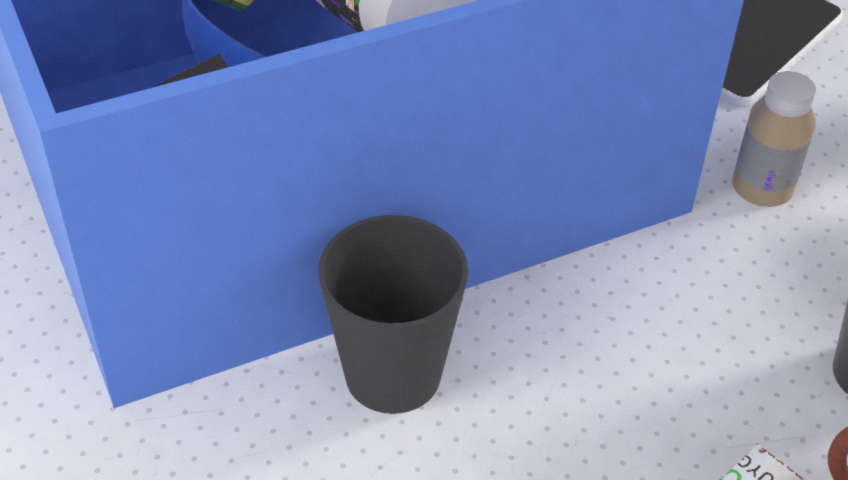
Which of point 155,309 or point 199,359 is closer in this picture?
point 155,309

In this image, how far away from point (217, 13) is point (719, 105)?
0.369 meters

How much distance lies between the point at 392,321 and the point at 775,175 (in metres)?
0.279

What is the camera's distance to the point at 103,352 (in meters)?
0.730

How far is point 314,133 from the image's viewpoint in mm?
683

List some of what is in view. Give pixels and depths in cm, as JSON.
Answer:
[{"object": "phone", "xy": [773, 42], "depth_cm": 99.8}, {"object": "bottle", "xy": [776, 141], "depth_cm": 84.8}]

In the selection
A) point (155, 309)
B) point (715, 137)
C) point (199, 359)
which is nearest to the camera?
point (155, 309)

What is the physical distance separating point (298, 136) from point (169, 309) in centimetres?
13.0

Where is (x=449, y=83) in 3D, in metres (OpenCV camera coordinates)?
(0.014, -0.084, 0.700)

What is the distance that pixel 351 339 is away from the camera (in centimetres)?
71.4

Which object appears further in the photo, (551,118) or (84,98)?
(84,98)

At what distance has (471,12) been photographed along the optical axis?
2.210 feet

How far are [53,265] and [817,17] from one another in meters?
0.605

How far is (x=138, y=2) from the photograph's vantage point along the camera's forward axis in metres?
0.933

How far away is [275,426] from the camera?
0.762 metres

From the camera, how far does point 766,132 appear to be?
2.782ft

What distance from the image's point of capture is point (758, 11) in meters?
1.024

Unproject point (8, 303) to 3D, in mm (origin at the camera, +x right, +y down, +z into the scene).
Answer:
(-261, 40, 821)
